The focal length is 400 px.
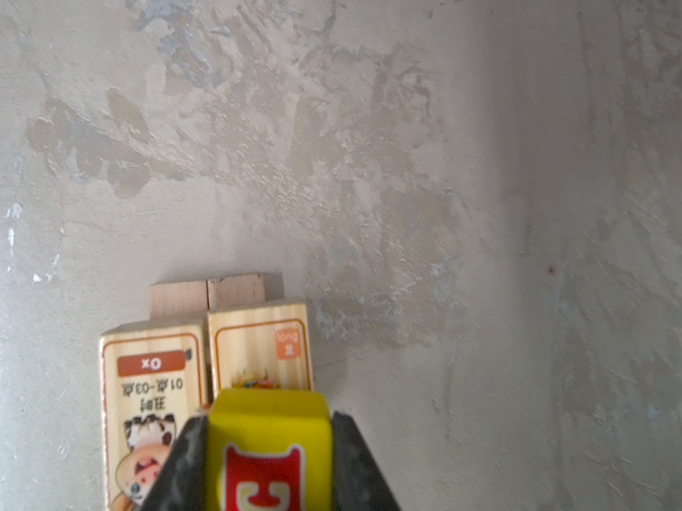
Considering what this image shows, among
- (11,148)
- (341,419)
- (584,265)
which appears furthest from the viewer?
(584,265)

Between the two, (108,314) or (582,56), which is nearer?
(108,314)

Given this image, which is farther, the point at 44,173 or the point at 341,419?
the point at 44,173

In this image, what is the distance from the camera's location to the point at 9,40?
0.507 ft

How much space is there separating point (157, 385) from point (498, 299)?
0.572ft

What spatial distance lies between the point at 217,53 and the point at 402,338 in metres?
0.159

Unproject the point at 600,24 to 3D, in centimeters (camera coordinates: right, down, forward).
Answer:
(14.4, -12.4, 25.0)

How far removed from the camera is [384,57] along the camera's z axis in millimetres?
210

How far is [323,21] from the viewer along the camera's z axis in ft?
0.658

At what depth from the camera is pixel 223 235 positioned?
0.184m

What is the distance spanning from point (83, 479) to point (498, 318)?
0.206m

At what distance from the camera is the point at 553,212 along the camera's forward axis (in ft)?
0.776

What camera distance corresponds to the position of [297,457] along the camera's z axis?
92 millimetres

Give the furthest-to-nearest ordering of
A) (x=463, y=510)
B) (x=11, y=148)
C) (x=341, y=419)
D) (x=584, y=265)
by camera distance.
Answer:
(x=584, y=265) > (x=463, y=510) > (x=11, y=148) > (x=341, y=419)

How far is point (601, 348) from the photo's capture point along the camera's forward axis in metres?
0.242

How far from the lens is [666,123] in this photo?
260 millimetres

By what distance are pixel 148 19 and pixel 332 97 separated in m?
0.097

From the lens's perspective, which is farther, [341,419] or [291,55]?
[291,55]

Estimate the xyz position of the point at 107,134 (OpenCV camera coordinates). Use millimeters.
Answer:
(-109, -52, 168)

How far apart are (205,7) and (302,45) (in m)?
0.051

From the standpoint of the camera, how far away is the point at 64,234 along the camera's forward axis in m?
0.162

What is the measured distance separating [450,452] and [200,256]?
14.9 centimetres

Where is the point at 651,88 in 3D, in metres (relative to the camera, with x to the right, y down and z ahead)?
(0.172, -0.091, 0.258)
